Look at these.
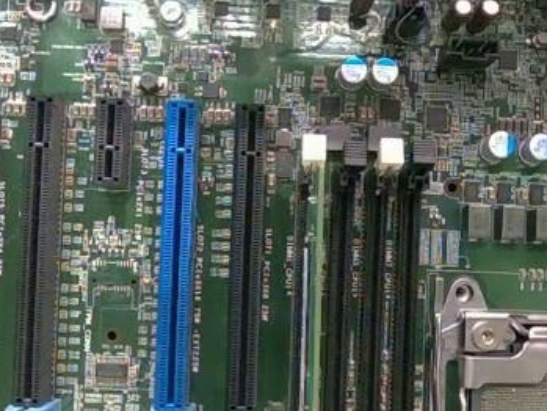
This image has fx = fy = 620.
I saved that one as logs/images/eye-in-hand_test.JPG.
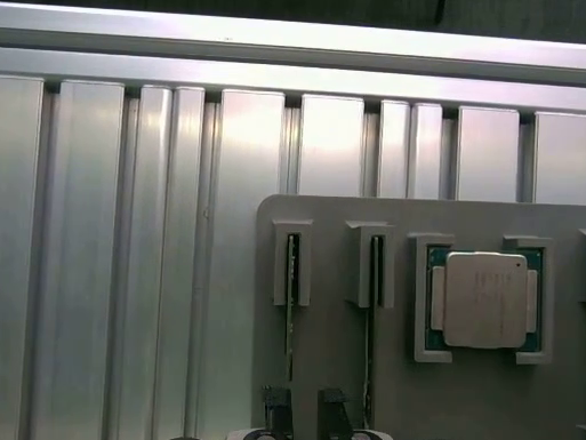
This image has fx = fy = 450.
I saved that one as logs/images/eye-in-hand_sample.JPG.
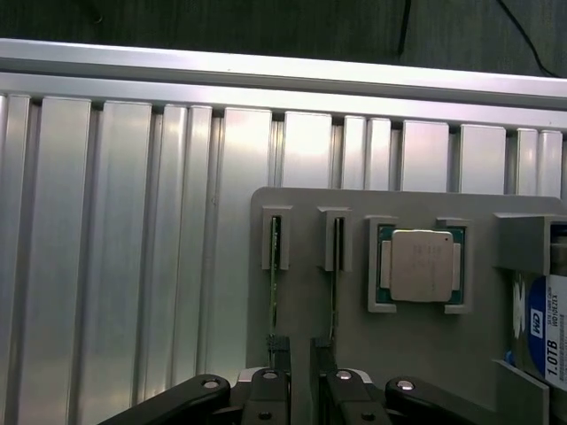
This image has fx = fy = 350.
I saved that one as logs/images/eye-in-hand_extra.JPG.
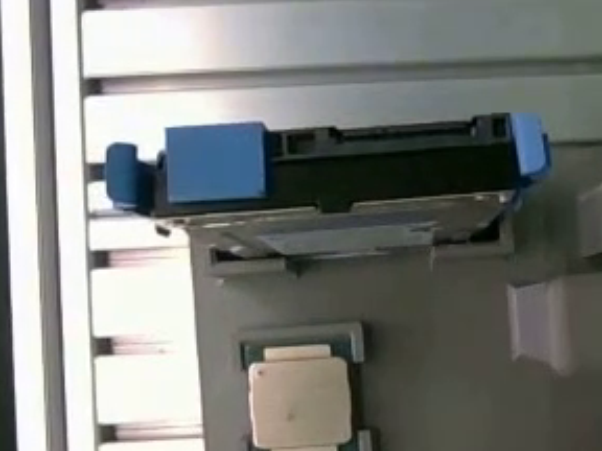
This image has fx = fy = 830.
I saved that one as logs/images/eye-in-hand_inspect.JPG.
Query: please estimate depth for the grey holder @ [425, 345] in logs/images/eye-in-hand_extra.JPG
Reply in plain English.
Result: Approximately 22.0 centimeters.
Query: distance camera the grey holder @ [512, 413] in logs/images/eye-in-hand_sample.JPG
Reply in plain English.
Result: That's 21.3 centimeters.
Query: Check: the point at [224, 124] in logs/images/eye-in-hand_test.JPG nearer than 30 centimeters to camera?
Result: yes
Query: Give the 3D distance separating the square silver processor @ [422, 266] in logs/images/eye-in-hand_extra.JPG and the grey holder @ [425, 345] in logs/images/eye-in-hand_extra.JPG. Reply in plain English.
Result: I'd say 5.4 centimeters.
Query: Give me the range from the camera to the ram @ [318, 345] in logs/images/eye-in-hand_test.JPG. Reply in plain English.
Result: Approximately 18.3 centimeters.
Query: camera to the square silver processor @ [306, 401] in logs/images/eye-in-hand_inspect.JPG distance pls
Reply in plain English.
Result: The depth is 35.3 centimeters.
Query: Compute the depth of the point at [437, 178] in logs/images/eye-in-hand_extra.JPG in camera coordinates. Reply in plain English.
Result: Approximately 23.2 centimeters.
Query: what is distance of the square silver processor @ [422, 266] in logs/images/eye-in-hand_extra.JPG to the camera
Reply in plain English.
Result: 20.9 centimeters from the camera.
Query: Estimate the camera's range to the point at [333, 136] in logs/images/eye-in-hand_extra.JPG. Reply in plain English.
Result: 23.6 centimeters, roughly.
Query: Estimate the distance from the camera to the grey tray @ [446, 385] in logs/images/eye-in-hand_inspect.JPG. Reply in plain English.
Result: Depth: 35.9 centimeters.
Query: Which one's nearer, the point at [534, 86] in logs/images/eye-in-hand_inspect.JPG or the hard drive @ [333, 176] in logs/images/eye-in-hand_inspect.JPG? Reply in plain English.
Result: Should be the hard drive @ [333, 176] in logs/images/eye-in-hand_inspect.JPG.
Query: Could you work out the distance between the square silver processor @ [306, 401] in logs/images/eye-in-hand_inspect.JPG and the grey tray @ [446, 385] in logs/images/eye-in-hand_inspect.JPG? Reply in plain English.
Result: The distance is about 6.3 centimeters.
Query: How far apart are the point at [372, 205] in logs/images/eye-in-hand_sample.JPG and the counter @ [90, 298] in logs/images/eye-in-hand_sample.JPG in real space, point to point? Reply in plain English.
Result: About 14.4 centimeters apart.
